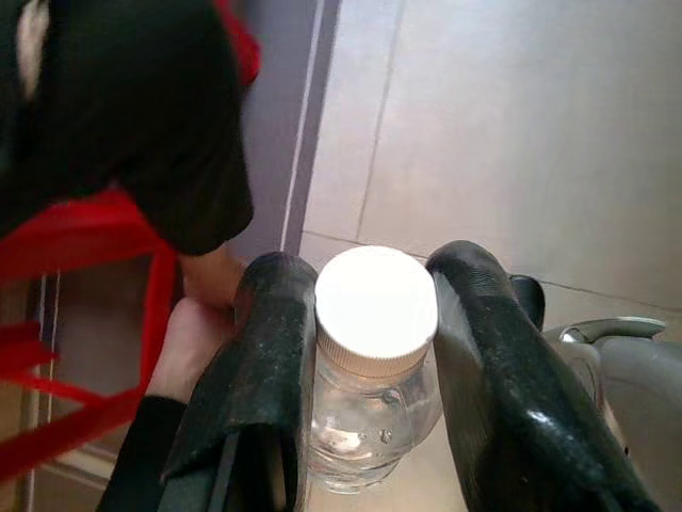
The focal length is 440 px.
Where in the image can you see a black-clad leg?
[118,107]

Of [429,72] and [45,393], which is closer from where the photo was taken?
[429,72]

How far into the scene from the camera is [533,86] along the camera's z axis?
585 mm

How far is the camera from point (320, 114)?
2.130ft

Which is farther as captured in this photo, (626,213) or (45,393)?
(45,393)

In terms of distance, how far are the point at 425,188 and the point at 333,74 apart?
22.0 cm

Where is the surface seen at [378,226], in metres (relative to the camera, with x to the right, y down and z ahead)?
(0.050, -0.041, 0.649)

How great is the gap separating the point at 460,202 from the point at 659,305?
0.988ft

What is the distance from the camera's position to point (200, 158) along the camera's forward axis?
304mm

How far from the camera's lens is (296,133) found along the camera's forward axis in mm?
660

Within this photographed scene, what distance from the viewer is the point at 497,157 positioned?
1.976 feet

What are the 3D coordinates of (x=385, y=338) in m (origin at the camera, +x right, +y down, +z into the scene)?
(0.008, 0.016, 0.083)

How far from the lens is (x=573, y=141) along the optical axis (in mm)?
581

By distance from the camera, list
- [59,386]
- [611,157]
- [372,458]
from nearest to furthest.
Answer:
1. [372,458]
2. [611,157]
3. [59,386]

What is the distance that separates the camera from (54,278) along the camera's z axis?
2.589ft

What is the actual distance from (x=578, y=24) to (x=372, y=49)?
0.277 m

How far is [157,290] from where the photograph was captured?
594 millimetres

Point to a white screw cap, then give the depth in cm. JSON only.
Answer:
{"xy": [373, 307], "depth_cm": 8.7}
